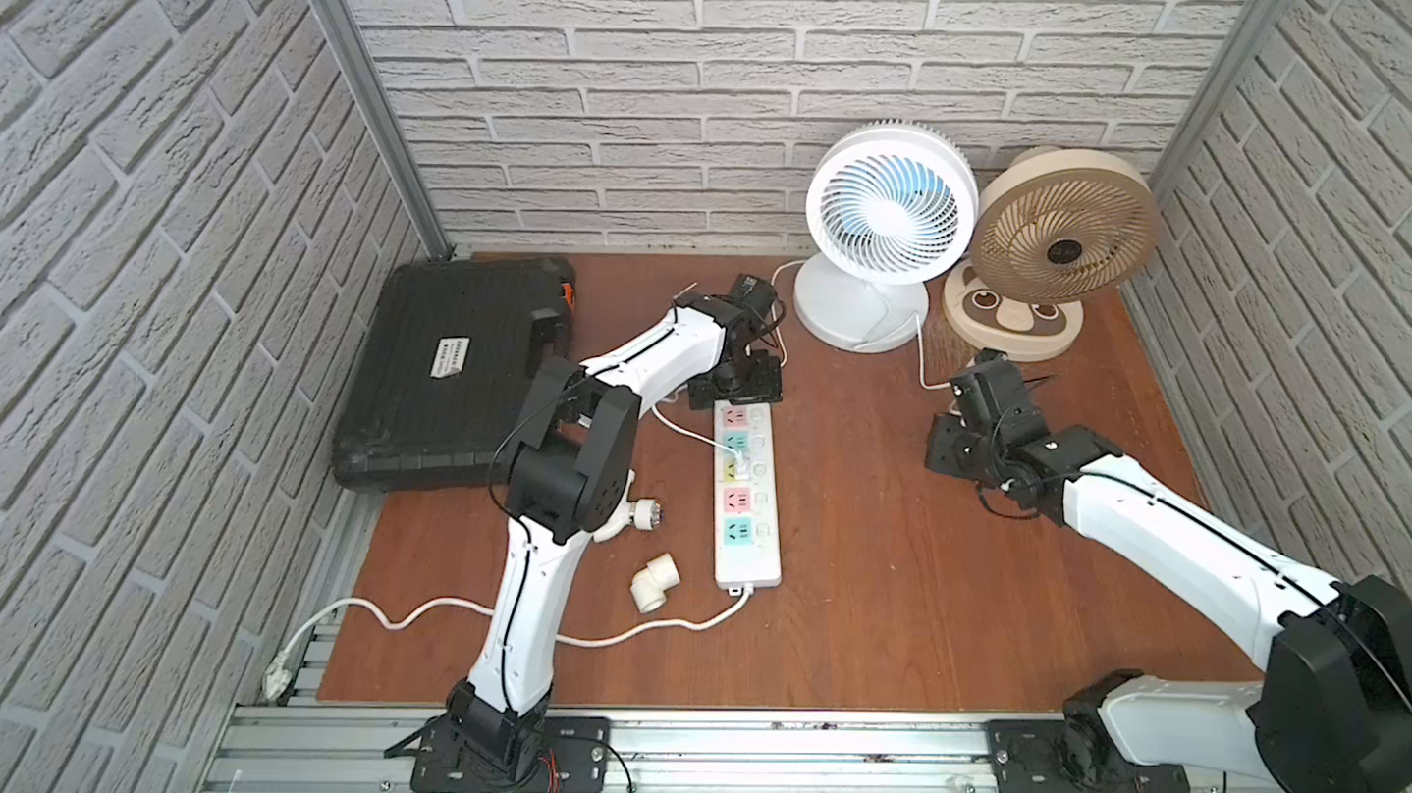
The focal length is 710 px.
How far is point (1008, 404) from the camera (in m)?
0.665
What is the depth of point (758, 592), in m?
0.861
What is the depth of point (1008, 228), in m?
0.932
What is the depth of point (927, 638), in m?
0.837
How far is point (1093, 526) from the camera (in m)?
0.576
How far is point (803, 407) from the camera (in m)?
1.029
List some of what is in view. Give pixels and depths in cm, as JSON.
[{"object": "beige bear desk fan", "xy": [1056, 233], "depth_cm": 92.3}, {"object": "black plastic tool case", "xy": [459, 364], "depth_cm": 98.6}]
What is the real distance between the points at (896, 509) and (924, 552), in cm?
6.3
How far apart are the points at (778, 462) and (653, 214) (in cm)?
48.8
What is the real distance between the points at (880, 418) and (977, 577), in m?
0.248
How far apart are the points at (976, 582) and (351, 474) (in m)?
0.791
